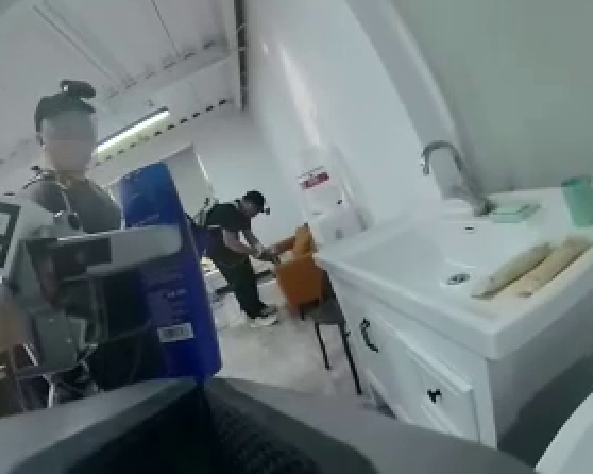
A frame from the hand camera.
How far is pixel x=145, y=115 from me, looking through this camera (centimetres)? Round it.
Maybe 348 centimetres.
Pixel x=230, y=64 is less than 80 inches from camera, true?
no
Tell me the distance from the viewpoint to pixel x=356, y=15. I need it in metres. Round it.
Roughly 1.19 metres from the viewpoint.
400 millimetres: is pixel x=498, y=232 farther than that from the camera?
yes
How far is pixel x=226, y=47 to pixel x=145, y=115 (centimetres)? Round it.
Close to 130 centimetres.
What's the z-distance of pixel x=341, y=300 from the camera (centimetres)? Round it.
I'd estimate 143 centimetres.
